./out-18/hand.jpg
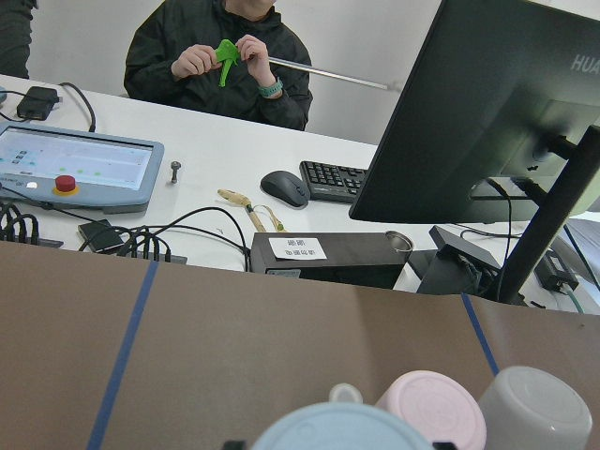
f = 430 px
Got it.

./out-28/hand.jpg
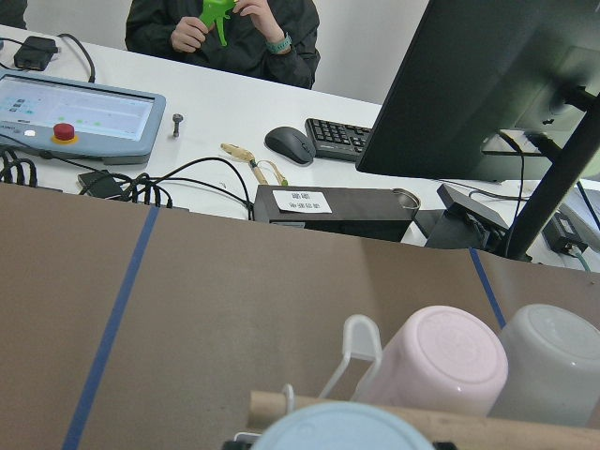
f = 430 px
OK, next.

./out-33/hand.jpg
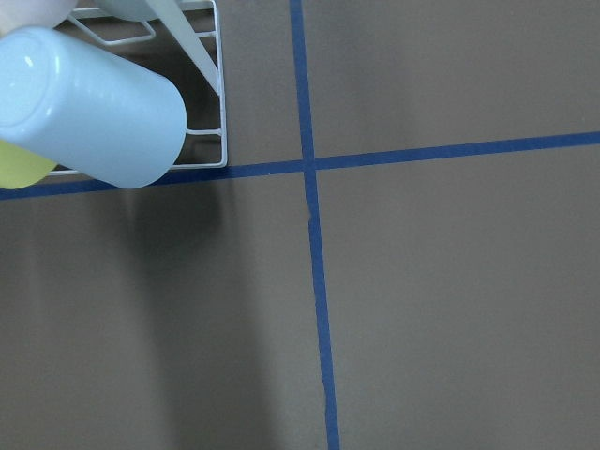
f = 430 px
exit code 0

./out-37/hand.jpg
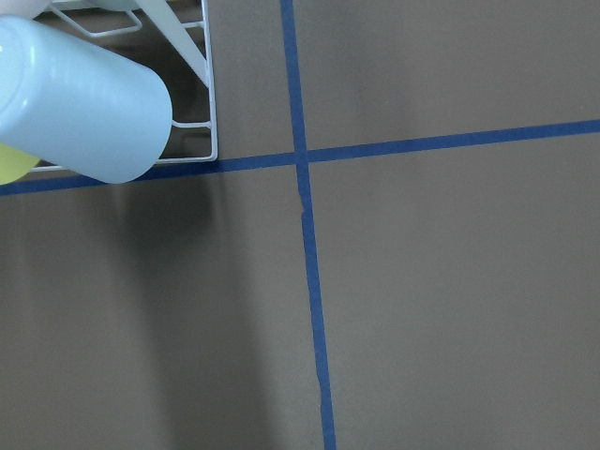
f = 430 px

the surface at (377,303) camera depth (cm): 35.0
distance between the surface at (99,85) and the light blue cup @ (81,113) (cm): 1.7
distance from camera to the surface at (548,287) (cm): 34.7
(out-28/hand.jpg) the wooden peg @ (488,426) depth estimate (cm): 18.4
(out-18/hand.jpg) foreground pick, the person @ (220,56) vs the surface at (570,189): surface at (570,189)
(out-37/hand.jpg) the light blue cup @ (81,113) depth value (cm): 20.5
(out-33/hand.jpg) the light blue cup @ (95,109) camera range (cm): 20.8
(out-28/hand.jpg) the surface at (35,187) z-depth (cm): 55.8
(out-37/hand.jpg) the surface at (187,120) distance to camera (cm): 34.5
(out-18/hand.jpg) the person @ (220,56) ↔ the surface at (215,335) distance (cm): 87.6
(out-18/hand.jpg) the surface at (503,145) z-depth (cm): 59.7
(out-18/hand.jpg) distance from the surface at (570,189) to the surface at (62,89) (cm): 107.1
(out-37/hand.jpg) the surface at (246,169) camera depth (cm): 34.6
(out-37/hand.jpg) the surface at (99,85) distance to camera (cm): 21.1
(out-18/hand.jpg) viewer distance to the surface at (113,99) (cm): 105.7
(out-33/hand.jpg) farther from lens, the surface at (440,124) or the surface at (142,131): surface at (440,124)
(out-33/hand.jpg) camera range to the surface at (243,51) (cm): 35.1
